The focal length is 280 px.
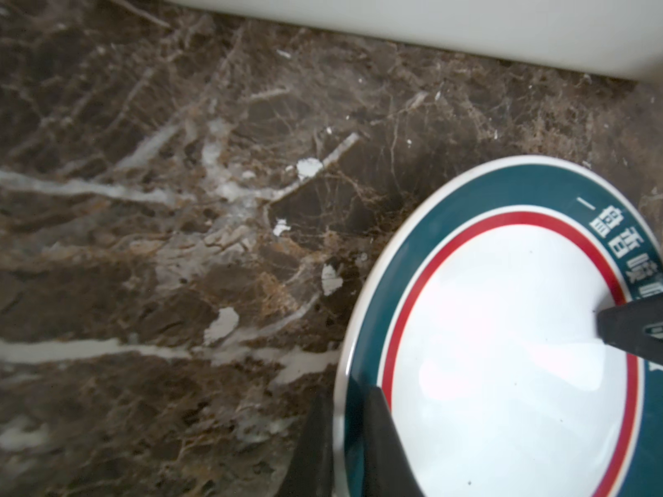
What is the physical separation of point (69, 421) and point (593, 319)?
21.1 cm

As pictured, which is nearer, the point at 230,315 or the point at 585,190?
the point at 230,315

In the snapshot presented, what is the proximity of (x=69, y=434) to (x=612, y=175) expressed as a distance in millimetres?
273

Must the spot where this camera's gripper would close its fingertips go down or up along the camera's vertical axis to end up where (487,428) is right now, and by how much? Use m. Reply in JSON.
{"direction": "down", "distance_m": 0.022}

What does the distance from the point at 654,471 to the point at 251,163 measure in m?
0.227

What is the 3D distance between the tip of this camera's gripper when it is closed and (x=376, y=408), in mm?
17

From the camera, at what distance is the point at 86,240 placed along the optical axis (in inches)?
3.25

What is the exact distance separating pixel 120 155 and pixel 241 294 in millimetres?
52

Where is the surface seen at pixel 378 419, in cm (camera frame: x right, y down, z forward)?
(1.3, 4.5, 7.8)

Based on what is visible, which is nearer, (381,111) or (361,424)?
(361,424)

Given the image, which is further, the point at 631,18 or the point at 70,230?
the point at 631,18

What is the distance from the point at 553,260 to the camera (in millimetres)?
126

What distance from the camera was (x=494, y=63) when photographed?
132 mm

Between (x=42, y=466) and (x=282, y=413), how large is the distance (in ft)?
0.207

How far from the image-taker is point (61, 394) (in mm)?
80

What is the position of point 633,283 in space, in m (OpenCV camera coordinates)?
(0.151, 0.016, 0.131)

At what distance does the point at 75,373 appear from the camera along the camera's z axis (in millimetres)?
81

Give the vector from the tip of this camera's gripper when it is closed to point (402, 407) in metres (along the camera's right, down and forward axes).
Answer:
(0.023, 0.006, 0.011)

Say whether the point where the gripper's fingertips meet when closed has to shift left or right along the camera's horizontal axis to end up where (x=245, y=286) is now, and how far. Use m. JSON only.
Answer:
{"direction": "left", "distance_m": 0.033}

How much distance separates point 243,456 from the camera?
0.094m

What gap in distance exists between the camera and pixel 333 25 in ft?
0.338

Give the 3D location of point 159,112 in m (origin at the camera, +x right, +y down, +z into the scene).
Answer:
(-0.052, -0.039, 0.089)

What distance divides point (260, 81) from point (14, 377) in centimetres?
10.5

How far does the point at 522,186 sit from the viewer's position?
0.368 feet

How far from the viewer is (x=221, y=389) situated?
3.64 inches
